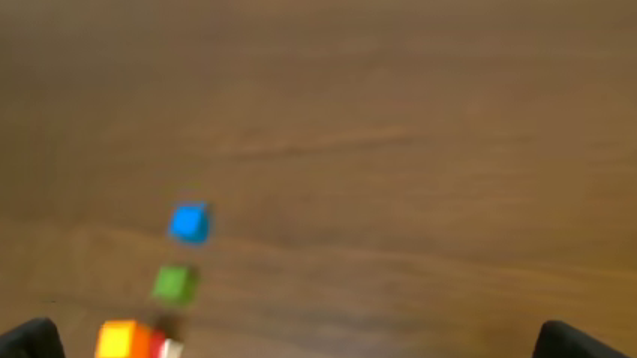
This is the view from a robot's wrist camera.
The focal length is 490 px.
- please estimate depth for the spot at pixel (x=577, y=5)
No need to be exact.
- Approximately 49cm.
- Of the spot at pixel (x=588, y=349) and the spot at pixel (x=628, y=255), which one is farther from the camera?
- The spot at pixel (x=628, y=255) is the more distant one.
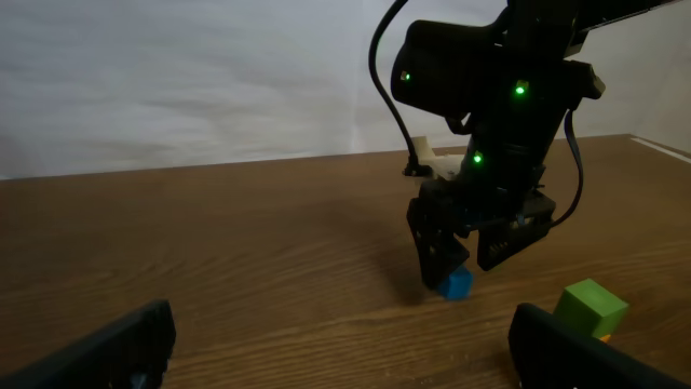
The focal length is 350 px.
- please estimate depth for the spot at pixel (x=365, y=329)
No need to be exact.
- Approximately 32cm.
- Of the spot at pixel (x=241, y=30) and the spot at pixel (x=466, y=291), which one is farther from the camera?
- The spot at pixel (x=241, y=30) is the more distant one.
